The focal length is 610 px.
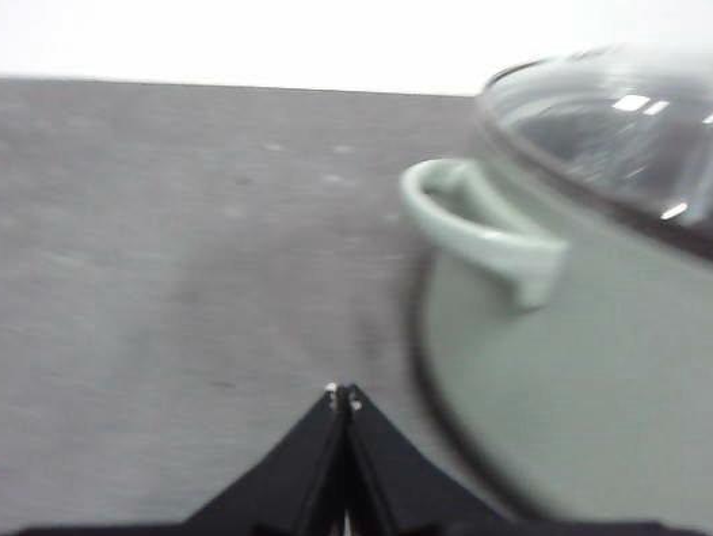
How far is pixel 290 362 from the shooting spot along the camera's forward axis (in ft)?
1.09

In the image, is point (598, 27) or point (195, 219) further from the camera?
point (598, 27)

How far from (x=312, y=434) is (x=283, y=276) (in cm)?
30.5

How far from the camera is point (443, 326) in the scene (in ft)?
0.92

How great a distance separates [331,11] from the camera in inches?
28.91

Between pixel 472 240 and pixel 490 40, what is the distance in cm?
64.0

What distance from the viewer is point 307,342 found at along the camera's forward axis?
34.9cm

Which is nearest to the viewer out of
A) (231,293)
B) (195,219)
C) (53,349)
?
(53,349)

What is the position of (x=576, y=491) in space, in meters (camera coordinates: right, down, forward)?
(0.081, 0.082, 0.227)

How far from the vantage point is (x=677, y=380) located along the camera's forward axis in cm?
18.9

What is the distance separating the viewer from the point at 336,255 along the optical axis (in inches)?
17.08

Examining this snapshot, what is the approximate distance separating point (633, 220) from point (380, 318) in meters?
0.21

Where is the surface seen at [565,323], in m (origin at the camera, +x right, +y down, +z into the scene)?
(0.071, 0.019, 0.210)

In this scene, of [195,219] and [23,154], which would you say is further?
[23,154]

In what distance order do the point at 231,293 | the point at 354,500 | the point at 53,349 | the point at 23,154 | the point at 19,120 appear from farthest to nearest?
the point at 19,120, the point at 23,154, the point at 231,293, the point at 53,349, the point at 354,500

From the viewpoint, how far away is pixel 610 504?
0.715 feet

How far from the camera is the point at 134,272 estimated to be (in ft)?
1.29

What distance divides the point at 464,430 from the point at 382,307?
12.4cm

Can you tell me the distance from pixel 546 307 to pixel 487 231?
0.119 ft

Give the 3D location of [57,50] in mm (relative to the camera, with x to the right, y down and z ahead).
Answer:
(-348, -253, 720)

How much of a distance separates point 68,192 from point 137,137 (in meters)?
0.12

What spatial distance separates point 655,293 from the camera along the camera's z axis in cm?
18.5

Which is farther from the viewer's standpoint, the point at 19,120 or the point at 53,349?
the point at 19,120
